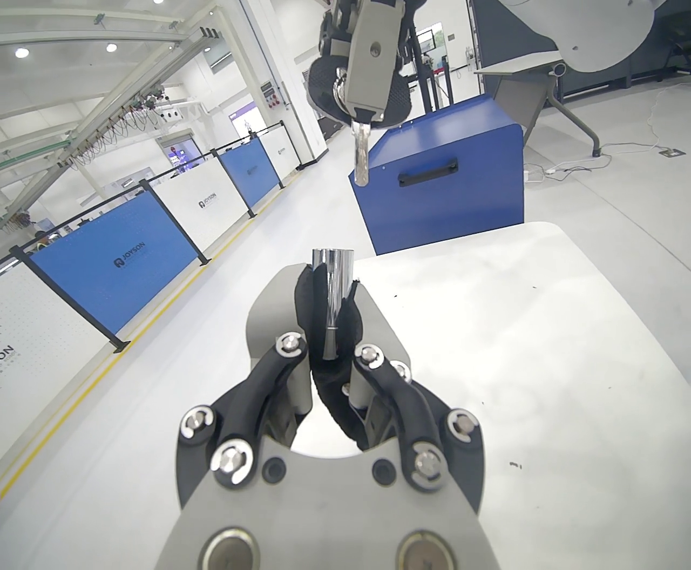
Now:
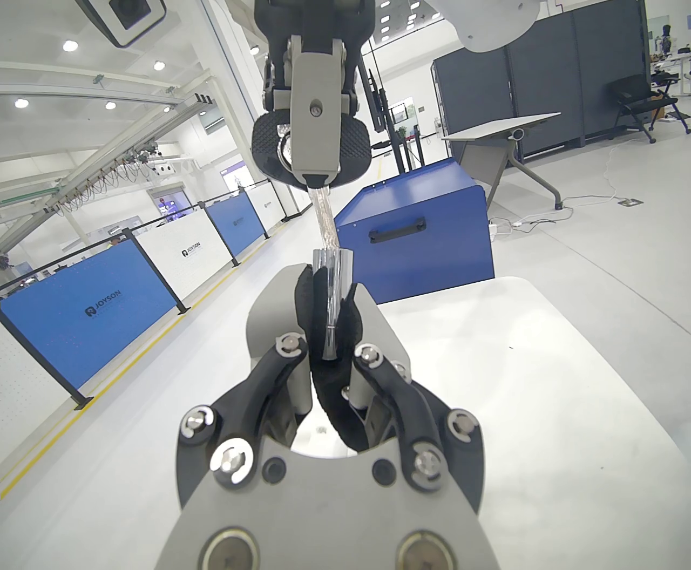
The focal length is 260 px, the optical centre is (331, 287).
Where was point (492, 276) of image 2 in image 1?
[522, 221]
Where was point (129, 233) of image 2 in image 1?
[146, 185]
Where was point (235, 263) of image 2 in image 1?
[251, 214]
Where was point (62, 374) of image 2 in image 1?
[100, 321]
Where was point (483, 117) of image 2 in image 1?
[522, 49]
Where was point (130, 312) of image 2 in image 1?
[155, 264]
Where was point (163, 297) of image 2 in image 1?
[185, 248]
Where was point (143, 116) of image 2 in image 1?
[147, 57]
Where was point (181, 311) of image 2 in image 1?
[203, 262]
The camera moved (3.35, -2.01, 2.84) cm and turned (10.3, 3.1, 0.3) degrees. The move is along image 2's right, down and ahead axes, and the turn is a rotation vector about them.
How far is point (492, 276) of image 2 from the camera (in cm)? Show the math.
Same point in image 1: (522, 221)
Lens distortion: too large to triangulate
Estimated depth ~ 62.8 cm
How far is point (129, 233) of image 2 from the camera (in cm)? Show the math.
Same point in image 1: (146, 185)
Lens distortion: too large to triangulate
Estimated depth ~ 276.2 cm
